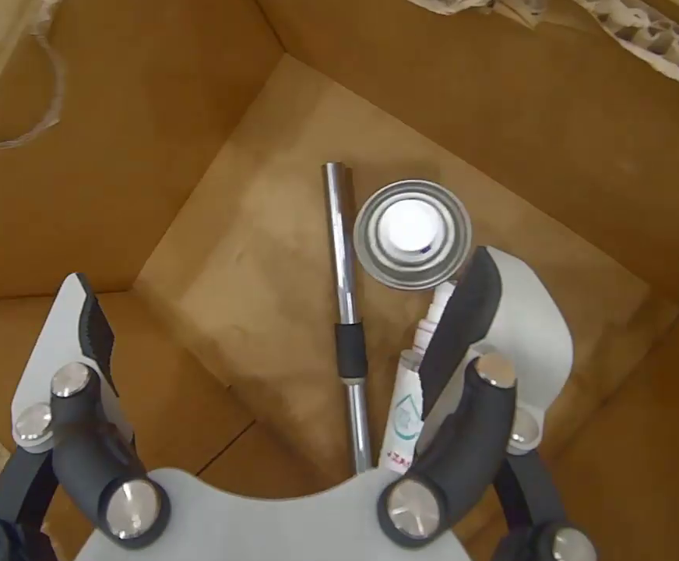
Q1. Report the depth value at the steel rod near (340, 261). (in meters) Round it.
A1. 0.24

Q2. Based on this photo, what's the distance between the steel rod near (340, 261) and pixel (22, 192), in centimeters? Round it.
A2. 17

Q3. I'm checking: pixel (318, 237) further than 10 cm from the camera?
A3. Yes

